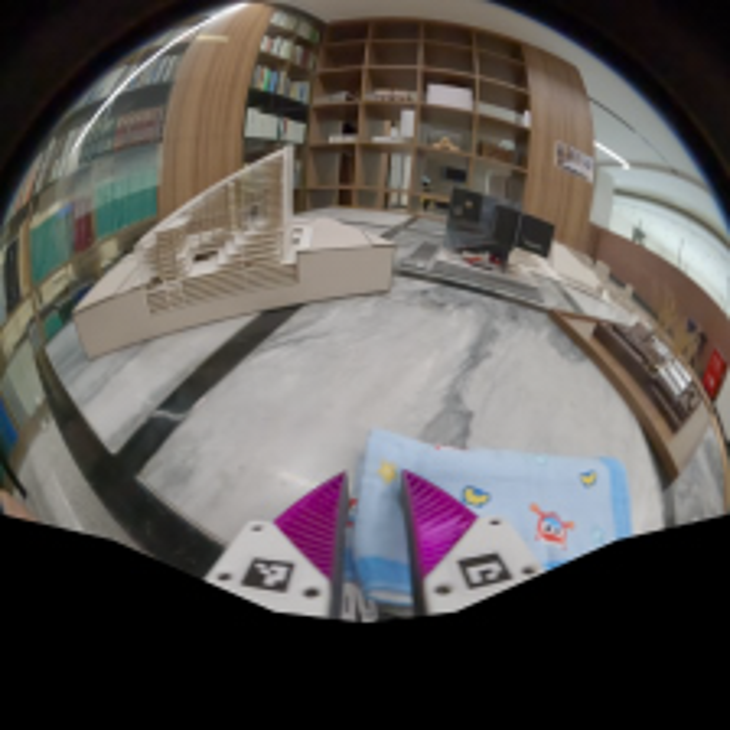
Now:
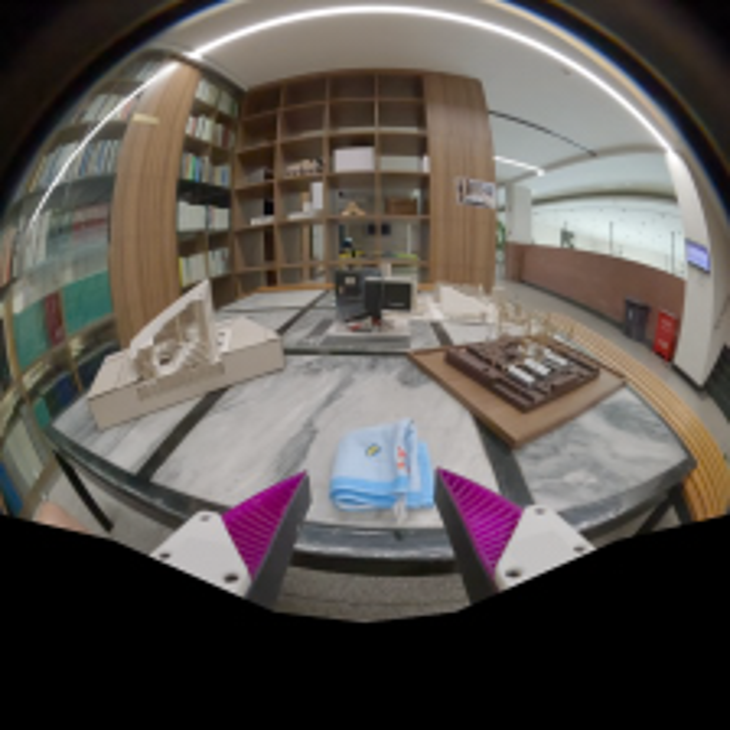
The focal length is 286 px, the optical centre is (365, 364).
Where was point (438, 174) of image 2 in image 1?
[539, 131]
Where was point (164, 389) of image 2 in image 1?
[193, 298]
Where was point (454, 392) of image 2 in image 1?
[618, 385]
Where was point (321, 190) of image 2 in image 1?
[412, 118]
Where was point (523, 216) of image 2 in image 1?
[603, 200]
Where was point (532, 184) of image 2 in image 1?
[616, 173]
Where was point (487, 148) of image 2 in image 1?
[587, 124]
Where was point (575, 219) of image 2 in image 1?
[649, 222]
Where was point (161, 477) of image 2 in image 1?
[156, 475]
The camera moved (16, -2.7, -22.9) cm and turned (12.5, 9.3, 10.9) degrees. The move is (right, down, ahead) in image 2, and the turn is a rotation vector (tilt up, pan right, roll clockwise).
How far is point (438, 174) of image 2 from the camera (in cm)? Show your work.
Same point in image 1: (539, 131)
Lens distortion: too large to triangulate
Estimated depth ≈ 236.4 cm
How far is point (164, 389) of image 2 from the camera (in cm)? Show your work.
Same point in image 1: (193, 298)
Lens distortion: too large to triangulate
Estimated depth ≈ 53.2 cm
